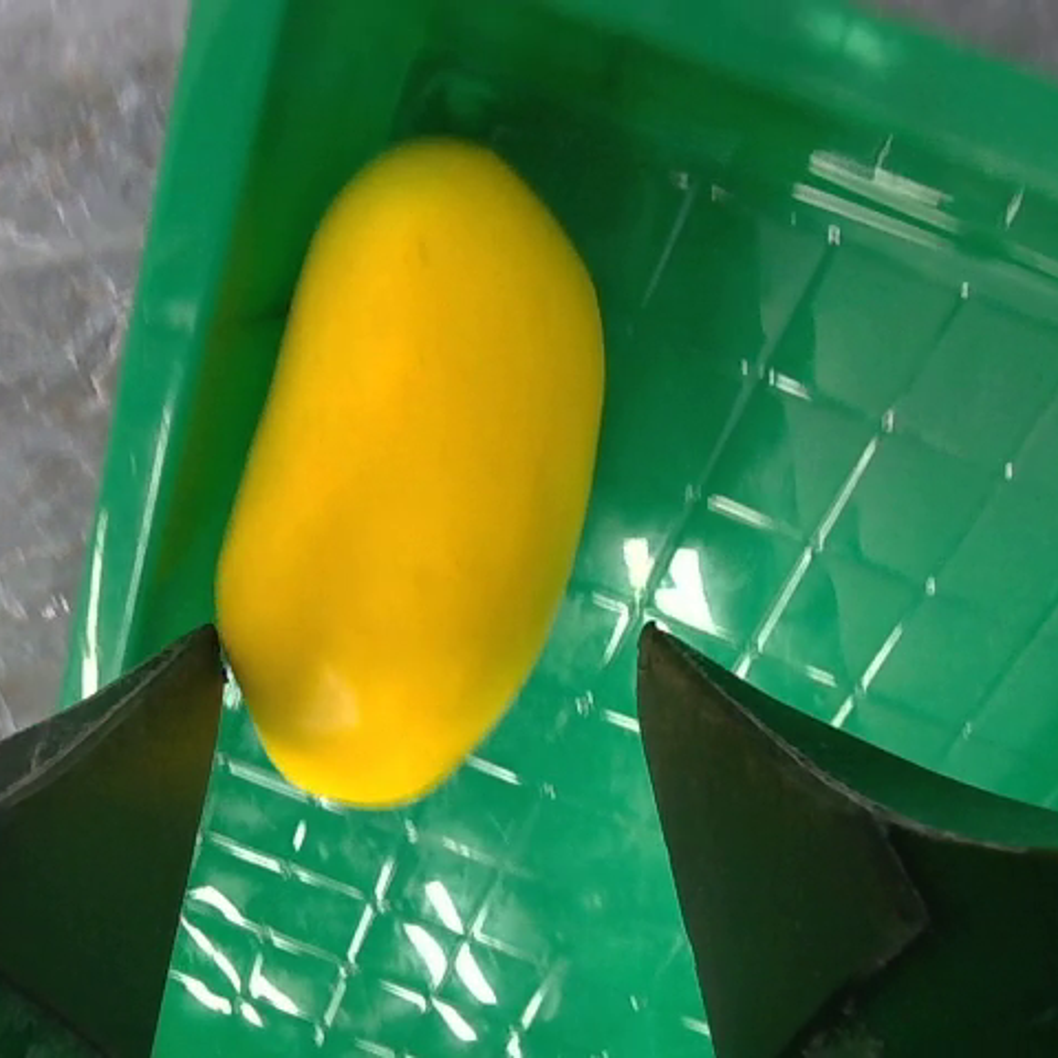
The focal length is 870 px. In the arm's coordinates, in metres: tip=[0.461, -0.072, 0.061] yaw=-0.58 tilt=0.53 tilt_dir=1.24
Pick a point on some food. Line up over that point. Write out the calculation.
Food: at (402, 541)
Going straight down, the gripper lands at: (428, 651)
Error right in the picture ≈ -0.001 m
Error up in the picture ≈ 0.027 m
Picture right, in the arm's axes = (cos(yaw), sin(yaw)) = (cos(-0.58), sin(-0.58)) = (0.836, -0.548)
Picture up, in the arm's axes = (-sin(yaw), cos(yaw)) = (0.548, 0.836)
Move = error right × picture right + error up × picture up = -0.001 × (0.836, -0.548) + 0.027 × (0.548, 0.836) = (0.014, 0.023) m
Goal = tip + move = (0.461, -0.072) + (0.014, 0.023) = (0.475, -0.049) m
Length of the move = √(0.014² + 0.023²) = 0.027 m
Already lined up (within 0.02 m)? 0.027 ≥ 0.02, so no
